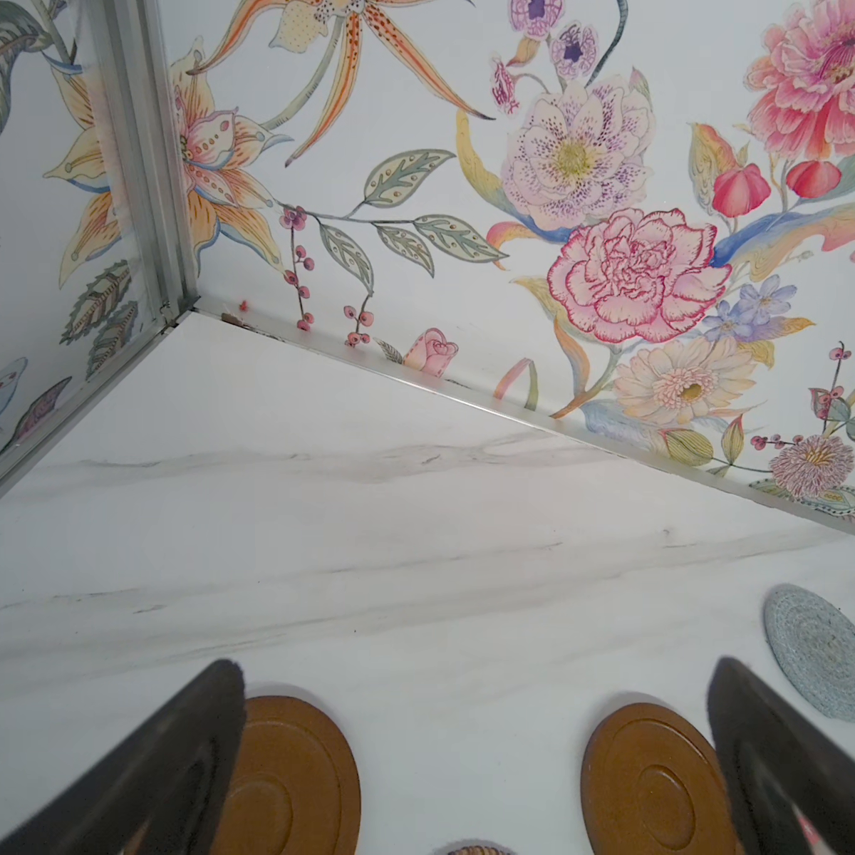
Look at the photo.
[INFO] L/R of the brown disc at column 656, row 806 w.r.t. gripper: right
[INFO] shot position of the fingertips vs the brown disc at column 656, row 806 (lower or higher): higher
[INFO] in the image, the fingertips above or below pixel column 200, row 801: above
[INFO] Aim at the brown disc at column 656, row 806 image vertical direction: down
